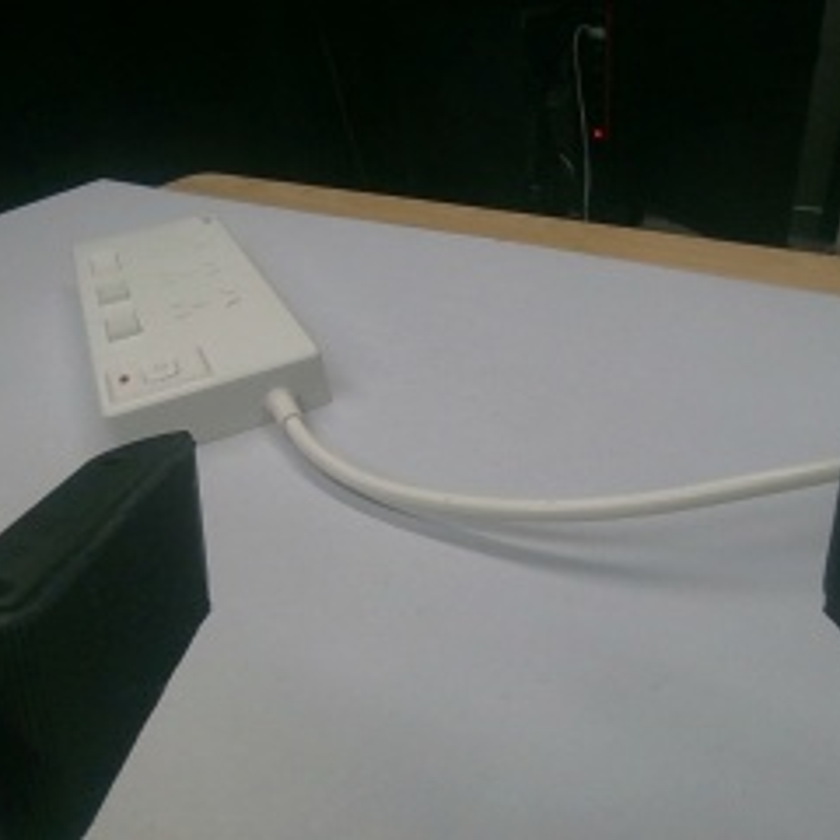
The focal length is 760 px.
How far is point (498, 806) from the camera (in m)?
0.165
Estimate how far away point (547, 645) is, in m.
0.200
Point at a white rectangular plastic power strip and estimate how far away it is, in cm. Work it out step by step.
Location: (201, 341)
Edge pixels: (92, 354), (283, 309)
Size in the image = sqrt((283 - 92)**2 + (354 - 309)**2) = 196 px
True size ~ 8.2 cm
Depth = focal length * true size / size in the image = 760 * 8.2 / 196 = 31.8 cm
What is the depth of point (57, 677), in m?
0.063
